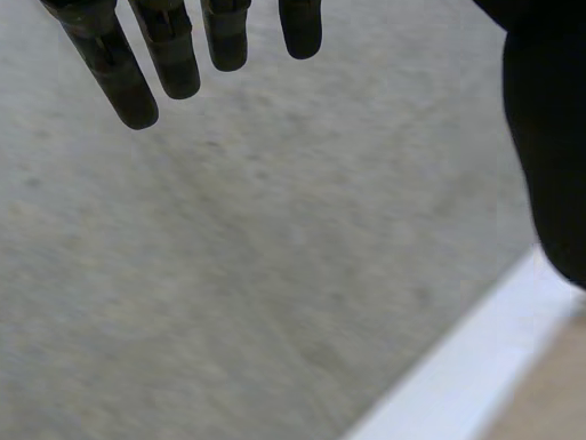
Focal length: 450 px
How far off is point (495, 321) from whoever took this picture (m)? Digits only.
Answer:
0.60
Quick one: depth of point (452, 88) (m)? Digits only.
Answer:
0.78
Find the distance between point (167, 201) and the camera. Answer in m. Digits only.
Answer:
0.59
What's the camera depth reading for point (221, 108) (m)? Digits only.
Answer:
0.64
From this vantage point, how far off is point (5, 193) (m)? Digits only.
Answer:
0.53
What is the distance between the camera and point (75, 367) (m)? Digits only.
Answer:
0.51
